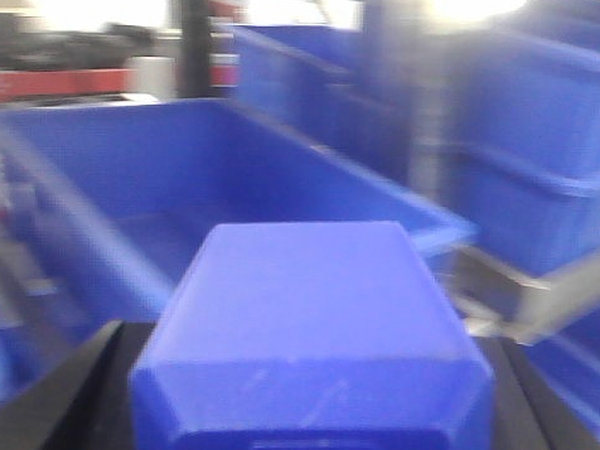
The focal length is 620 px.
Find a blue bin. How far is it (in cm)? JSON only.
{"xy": [120, 190], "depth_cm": 89.8}
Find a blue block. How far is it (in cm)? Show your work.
Location: (313, 380)
Endpoints: (132, 396), (490, 396)
Size in pixels = 490 - 132 = 358 px
Actual size ≈ 4.2 cm
Distance = focal length · actual size / size in pixels = 620 · 4.2 / 358 = 7.3 cm
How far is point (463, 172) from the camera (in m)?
0.934
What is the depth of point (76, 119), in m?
0.966
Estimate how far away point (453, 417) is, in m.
0.067
